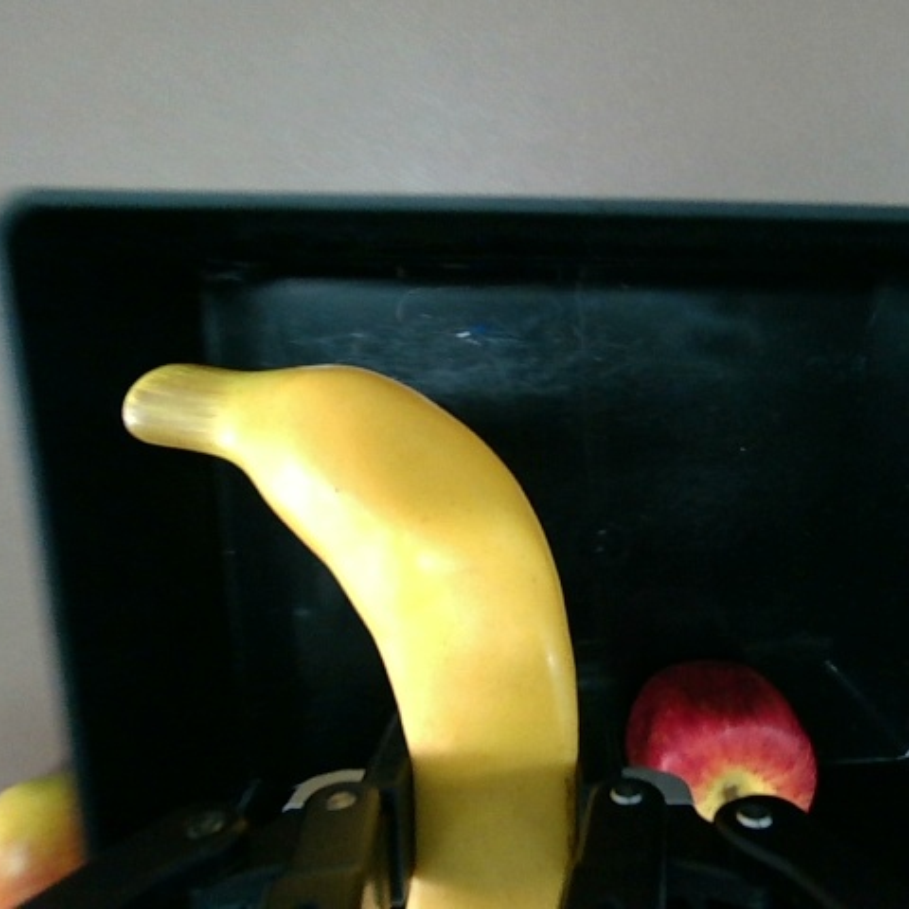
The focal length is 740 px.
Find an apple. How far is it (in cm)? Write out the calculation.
Pixel: (720, 733)
Edges: (625, 740), (809, 740)
Apparent span = 809 - 625 = 184 px
True span: about 7.1 cm
Distance from the camera = focal length * true span / apparent span = 740 * 7.1 / 184 = 28.6 cm
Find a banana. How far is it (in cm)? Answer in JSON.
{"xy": [436, 627], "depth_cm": 12.8}
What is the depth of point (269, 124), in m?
0.259
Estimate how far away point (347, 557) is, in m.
0.132
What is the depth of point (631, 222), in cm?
19.5
